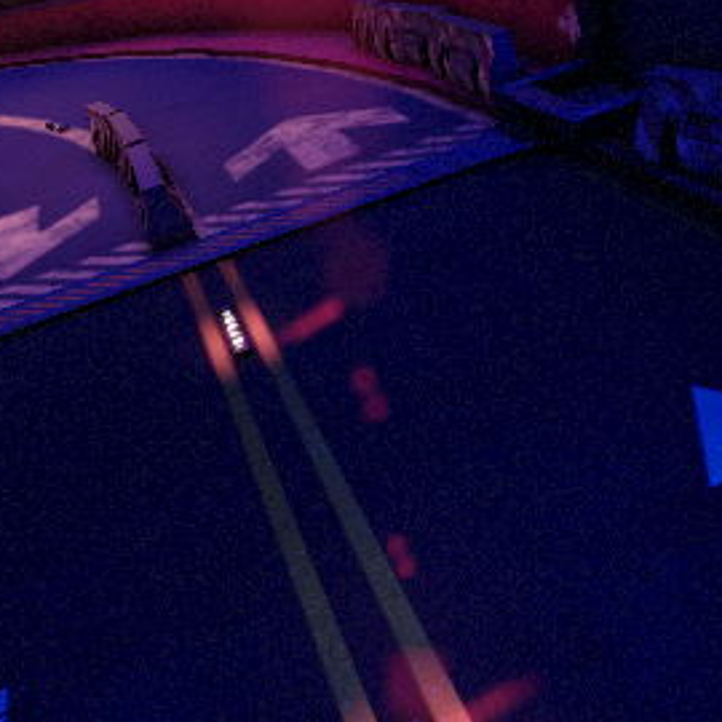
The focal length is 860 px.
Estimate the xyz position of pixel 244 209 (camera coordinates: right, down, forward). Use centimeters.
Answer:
(-164, -205, 1276)

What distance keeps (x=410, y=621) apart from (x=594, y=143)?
24.9 feet

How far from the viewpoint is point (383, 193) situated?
11650 mm

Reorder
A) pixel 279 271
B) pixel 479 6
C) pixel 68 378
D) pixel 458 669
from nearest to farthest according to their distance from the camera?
pixel 458 669 < pixel 68 378 < pixel 279 271 < pixel 479 6

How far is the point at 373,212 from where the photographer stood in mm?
11383

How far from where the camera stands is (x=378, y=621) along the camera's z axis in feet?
17.3

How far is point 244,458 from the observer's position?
726 cm

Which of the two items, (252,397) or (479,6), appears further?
(479,6)

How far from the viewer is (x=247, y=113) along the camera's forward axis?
17561 mm

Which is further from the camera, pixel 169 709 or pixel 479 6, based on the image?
pixel 479 6

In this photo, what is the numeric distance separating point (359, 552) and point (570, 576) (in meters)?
1.49

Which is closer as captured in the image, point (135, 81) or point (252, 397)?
point (252, 397)

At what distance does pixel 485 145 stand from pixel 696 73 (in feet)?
11.1

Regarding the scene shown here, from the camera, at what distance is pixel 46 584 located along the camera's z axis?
645cm

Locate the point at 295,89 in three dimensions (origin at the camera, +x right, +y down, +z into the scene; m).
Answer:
(-1.28, -5.27, 18.23)

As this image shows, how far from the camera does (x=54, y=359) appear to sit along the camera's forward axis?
997 centimetres

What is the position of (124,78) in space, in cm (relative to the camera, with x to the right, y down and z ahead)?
(-619, -720, 2418)

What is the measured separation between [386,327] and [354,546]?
3153 millimetres

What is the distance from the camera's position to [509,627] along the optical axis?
4961 millimetres

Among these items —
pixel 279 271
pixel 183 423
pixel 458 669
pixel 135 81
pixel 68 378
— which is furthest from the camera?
pixel 135 81

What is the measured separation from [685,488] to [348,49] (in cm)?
1587

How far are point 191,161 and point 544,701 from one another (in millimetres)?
12956

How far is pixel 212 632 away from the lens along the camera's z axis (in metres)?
5.56
